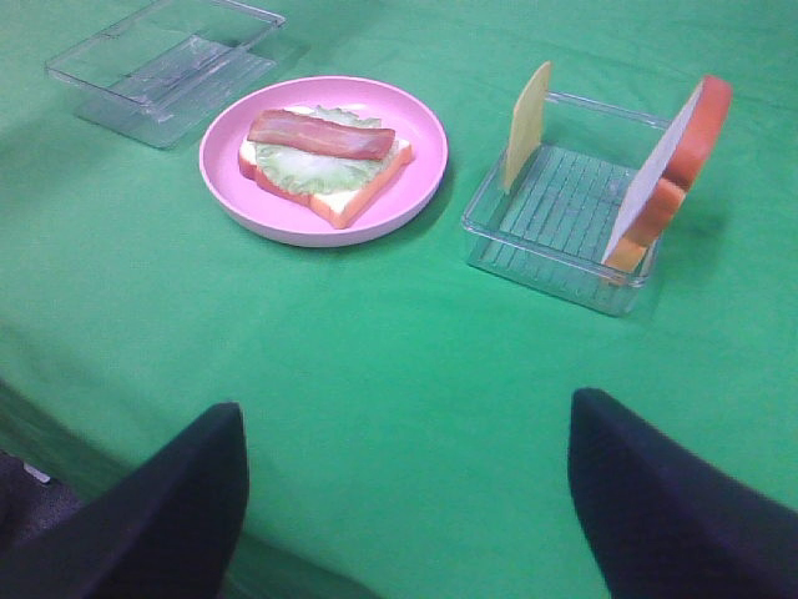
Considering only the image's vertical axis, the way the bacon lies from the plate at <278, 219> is up.
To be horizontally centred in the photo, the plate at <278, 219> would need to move right.
